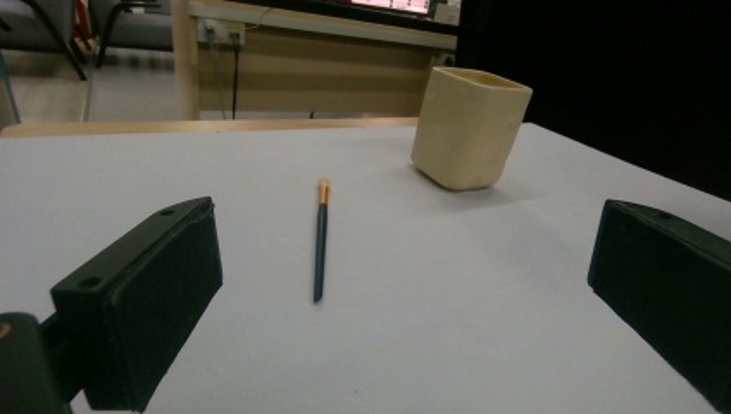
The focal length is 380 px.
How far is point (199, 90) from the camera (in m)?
1.52
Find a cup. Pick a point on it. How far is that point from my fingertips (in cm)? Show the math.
Where the fingertips would meet: at (398, 213), depth: about 11.2 cm
Cup: at (476, 100), depth: about 34.2 cm
Forward = object depth - fingertip depth = 34.2 - 11.2 = 23.0 cm
Right of the fingertips: about 9.2 cm
Down from the fingertips: about -9.9 cm
Distance = sqrt(forward^2 + right^2 + down^2) = sqrt(23.0^2 + 9.2^2 + (-9.9)^2) = 26.7 cm
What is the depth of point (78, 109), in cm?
228.7
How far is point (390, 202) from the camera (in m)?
0.35
